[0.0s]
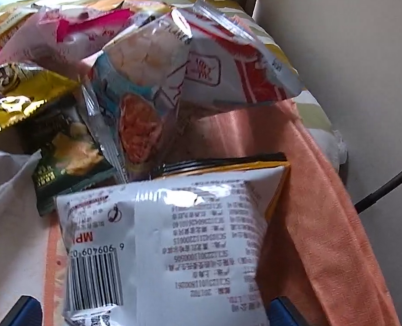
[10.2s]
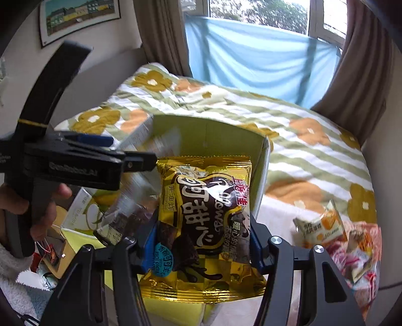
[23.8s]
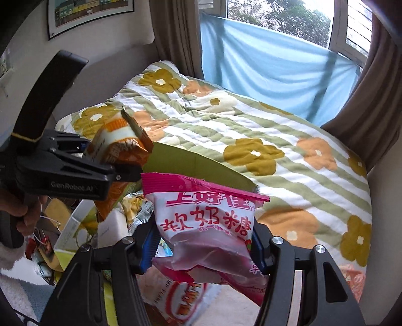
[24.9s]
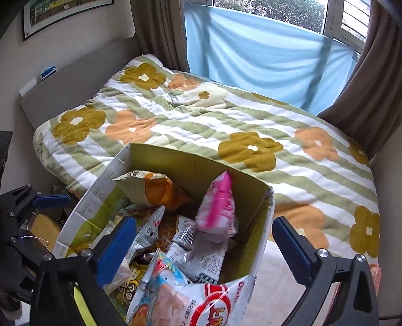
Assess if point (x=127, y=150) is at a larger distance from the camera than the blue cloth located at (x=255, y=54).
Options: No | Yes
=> No
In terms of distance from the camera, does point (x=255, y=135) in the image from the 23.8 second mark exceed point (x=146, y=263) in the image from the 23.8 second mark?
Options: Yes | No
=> Yes
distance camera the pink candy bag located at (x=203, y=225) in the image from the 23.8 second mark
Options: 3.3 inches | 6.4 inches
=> 3.3 inches
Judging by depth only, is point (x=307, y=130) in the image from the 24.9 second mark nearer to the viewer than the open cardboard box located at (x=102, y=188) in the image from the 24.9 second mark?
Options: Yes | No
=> No
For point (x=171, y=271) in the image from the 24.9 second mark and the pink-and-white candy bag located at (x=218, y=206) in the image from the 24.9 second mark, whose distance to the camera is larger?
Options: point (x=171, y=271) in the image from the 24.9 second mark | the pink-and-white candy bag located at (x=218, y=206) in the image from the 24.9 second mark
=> the pink-and-white candy bag located at (x=218, y=206) in the image from the 24.9 second mark
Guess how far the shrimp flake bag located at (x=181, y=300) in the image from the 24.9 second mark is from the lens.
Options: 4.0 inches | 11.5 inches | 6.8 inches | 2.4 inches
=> 4.0 inches
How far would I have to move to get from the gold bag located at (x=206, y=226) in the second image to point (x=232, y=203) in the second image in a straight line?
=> 0.8 inches.
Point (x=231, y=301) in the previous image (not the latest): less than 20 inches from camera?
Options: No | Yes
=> Yes
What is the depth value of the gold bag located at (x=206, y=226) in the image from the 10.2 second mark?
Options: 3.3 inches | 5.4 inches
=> 3.3 inches
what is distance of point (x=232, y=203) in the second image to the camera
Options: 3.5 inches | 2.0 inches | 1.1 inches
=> 3.5 inches
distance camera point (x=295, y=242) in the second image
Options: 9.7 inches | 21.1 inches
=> 9.7 inches
